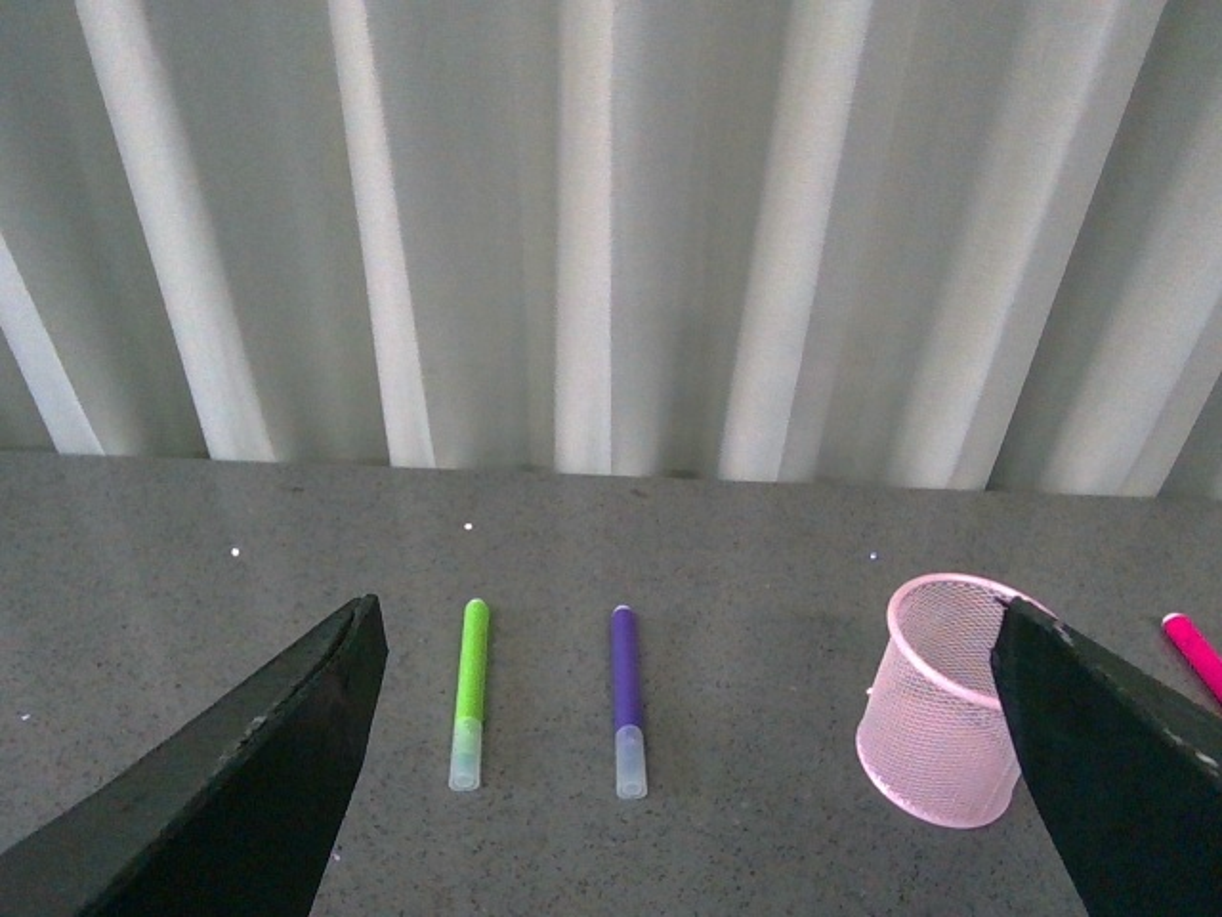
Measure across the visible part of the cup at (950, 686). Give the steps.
Real size ≈ 12.9 cm
Edges: (924, 821), (973, 575)
Size in the image = √((973 - 924)² + (821 - 575)²) = 251 px
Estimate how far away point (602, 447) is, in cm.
64.5
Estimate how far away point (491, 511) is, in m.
0.613
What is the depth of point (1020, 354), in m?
0.607
